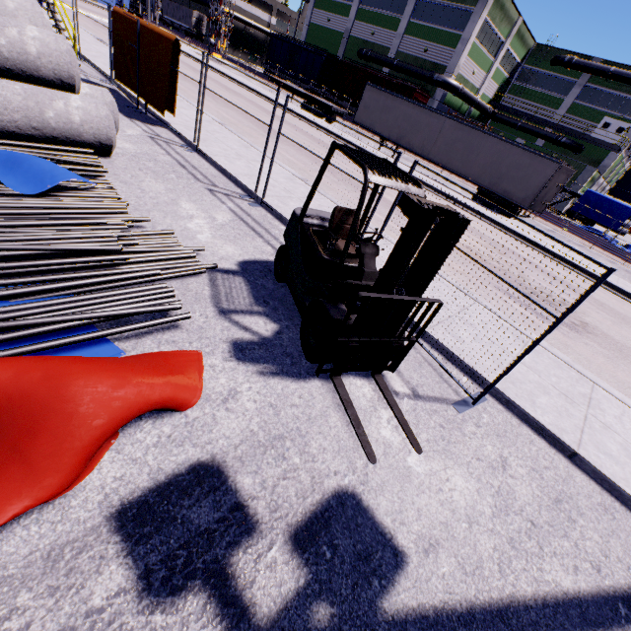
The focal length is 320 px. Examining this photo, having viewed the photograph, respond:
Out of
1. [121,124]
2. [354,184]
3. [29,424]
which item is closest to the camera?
[29,424]

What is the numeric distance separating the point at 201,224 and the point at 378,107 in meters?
24.0

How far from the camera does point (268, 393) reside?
340cm

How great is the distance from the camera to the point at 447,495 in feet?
10.4

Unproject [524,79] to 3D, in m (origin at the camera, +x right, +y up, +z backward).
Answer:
(27.24, 30.85, -41.22)

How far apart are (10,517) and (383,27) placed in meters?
50.8

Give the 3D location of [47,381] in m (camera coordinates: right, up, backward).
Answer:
(-1.87, -0.46, -2.20)

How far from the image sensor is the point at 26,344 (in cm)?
285

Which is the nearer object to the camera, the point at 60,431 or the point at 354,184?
the point at 60,431

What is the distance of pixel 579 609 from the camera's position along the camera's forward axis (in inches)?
108

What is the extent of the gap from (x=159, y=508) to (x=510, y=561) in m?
3.09

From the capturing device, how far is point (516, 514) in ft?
10.8

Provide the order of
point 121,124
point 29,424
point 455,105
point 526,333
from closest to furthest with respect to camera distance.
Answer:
point 29,424 < point 526,333 < point 121,124 < point 455,105

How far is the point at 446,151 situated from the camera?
21109mm

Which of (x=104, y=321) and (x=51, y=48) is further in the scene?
(x=51, y=48)

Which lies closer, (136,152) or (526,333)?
(526,333)

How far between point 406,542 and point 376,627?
659 millimetres

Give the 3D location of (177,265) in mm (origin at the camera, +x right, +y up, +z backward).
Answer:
(-1900, 688, -4359)

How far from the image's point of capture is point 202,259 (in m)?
4.93

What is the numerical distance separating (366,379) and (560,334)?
6711 mm

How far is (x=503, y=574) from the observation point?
277cm

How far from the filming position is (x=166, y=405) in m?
2.71

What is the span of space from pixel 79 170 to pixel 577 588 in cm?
851
